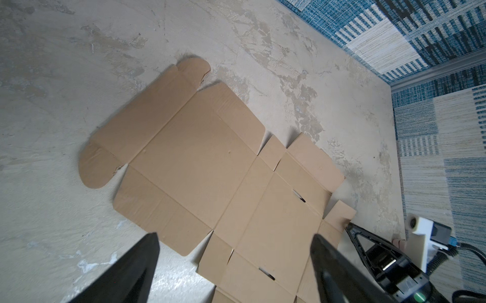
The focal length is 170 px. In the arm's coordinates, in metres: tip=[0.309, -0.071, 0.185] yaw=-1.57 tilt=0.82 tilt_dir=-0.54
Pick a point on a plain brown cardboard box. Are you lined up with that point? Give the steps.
Plain brown cardboard box: pixel (200, 183)
Where the gripper would land if lowered straight down: (177, 208)
Error right in the picture ~ 0.031 m
Error up in the picture ~ 0.033 m
Picture right, in the arm's axes = (cos(yaw), sin(yaw)) = (cos(-1.57), sin(-1.57)) = (0.001, -1.000)
Picture up, in the arm's axes = (-sin(yaw), cos(yaw)) = (1.000, 0.001)
Move = error right * picture right + error up * picture up = 0.031 * (0.001, -1.000) + 0.033 * (1.000, 0.001) = (0.033, -0.031) m
New position = tip + move = (0.309, -0.071) + (0.033, -0.031) = (0.342, -0.102) m
Distance to move = sqrt(0.033**2 + (-0.031)**2) = 0.045 m
Lined up (within 0.02 m)? 0.045 >= 0.02, so no
